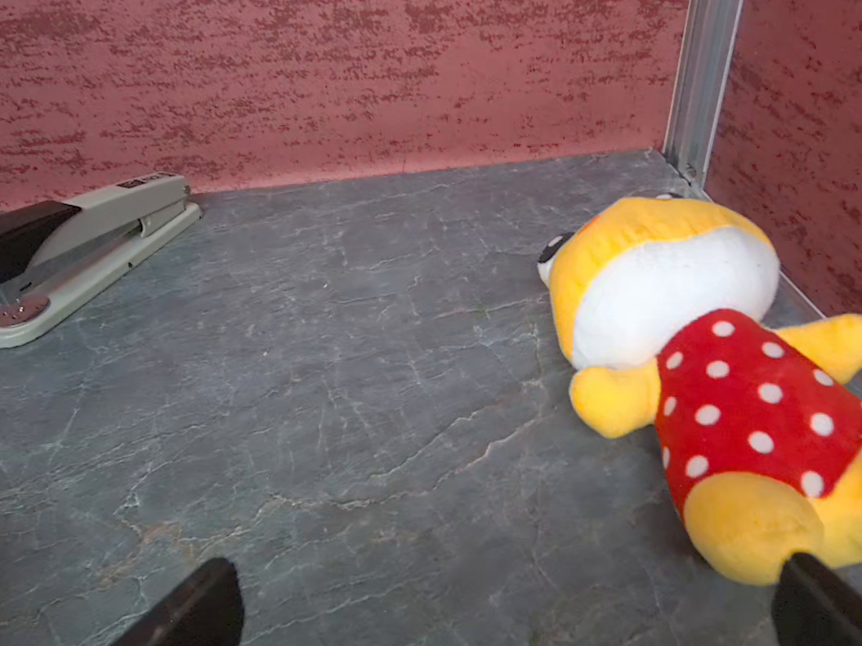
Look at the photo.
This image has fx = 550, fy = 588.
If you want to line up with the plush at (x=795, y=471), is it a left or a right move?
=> right
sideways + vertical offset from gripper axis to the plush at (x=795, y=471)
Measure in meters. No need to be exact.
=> right: 0.10 meters / down: 0.05 meters
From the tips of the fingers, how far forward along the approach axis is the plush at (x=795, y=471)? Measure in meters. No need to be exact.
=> 0.08 meters
